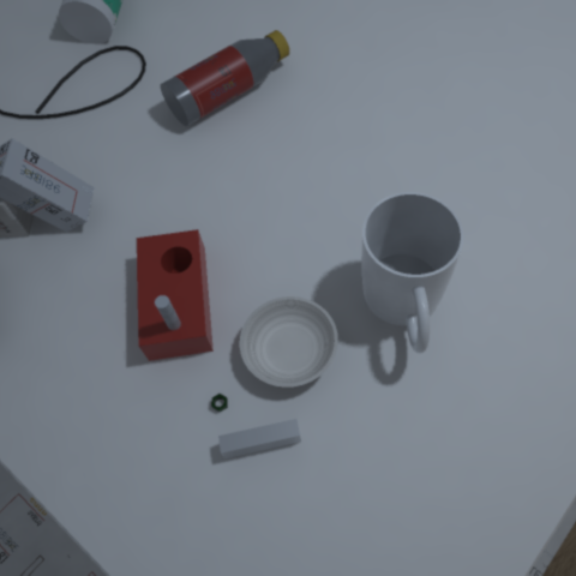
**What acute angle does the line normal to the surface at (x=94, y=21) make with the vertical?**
90 deg

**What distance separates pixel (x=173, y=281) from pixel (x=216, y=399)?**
109 millimetres

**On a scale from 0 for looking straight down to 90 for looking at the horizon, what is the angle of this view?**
28 deg

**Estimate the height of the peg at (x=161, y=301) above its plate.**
42 millimetres

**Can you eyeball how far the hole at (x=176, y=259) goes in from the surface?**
32 millimetres

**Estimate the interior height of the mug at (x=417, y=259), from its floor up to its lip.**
90 millimetres

